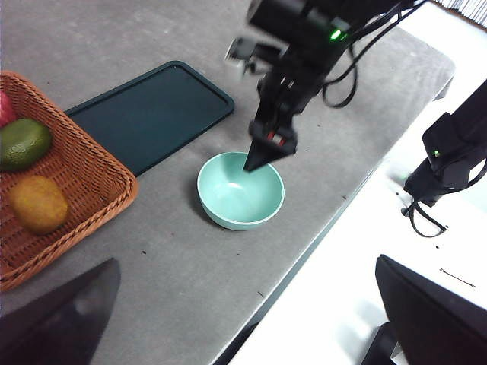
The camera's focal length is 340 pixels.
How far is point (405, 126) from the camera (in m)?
0.69
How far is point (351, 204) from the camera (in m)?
0.55
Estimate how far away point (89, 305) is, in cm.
10.2
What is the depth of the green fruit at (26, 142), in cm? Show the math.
Actual size ≈ 6.5 cm
Edges: (26, 118), (26, 168)
Apparent size = 168 - 118 = 50 px
Distance = focal length × actual size / apparent size = 340 × 6.5 / 50 = 44.2 cm
